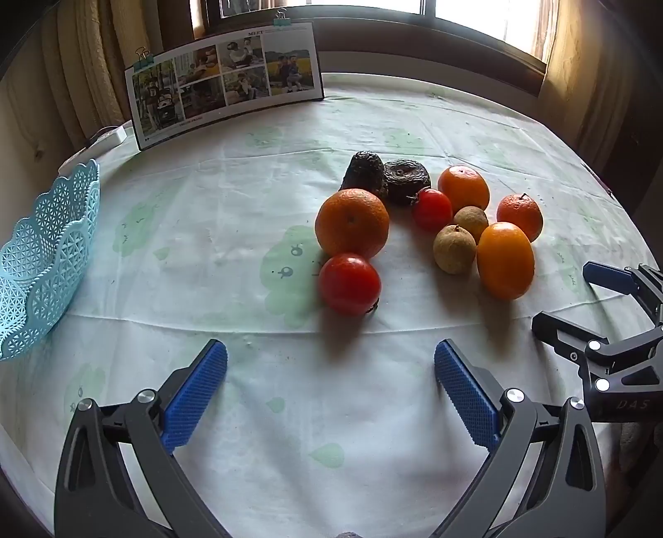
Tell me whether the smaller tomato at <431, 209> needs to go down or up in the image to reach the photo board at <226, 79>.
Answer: up
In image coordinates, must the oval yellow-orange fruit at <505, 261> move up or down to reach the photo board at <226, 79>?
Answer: up
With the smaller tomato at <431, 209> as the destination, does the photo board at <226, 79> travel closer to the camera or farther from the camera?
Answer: closer
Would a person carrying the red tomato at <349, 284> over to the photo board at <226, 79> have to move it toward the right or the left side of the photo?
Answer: left
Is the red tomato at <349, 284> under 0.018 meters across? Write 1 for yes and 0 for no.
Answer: 0
